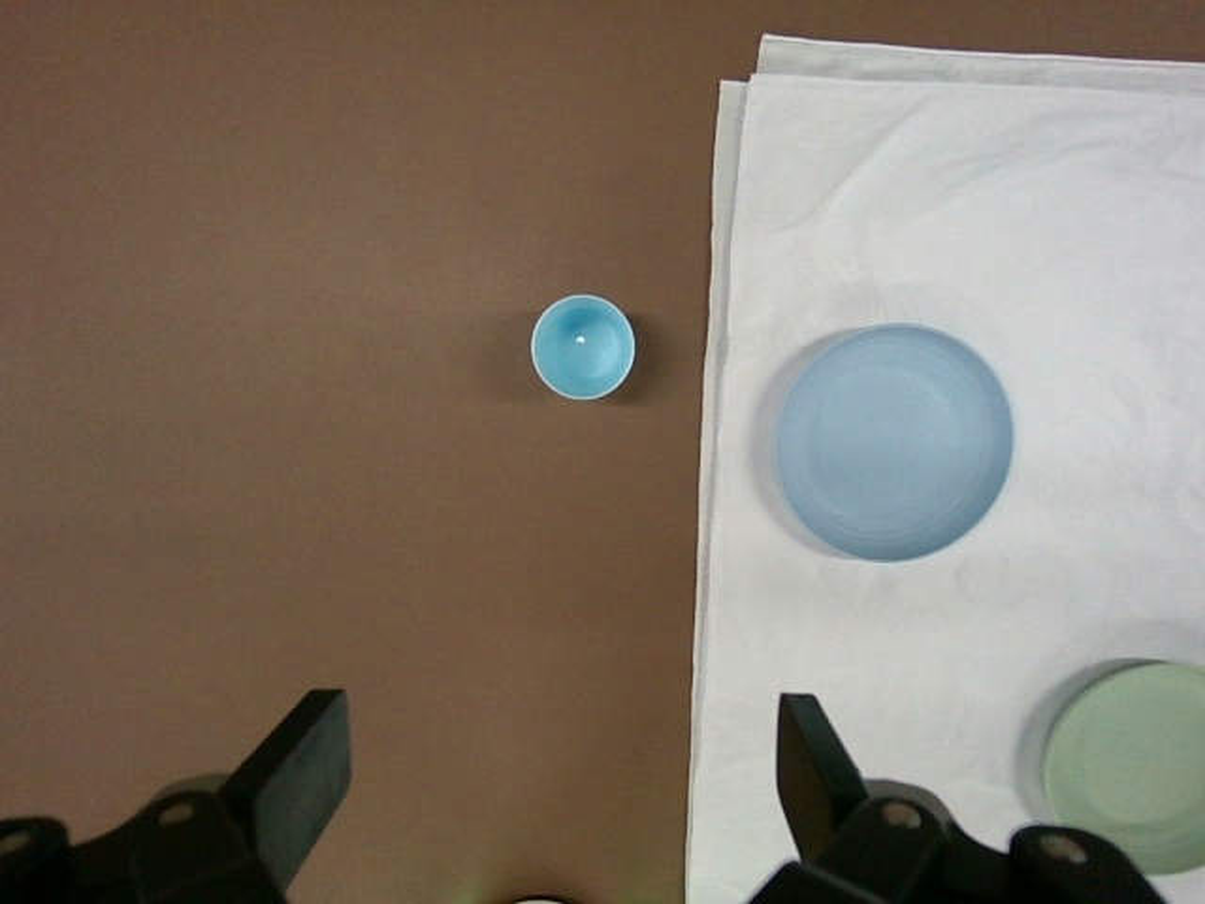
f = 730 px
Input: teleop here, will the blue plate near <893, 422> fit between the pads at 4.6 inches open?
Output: Nope
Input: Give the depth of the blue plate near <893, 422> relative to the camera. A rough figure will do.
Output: 24 inches
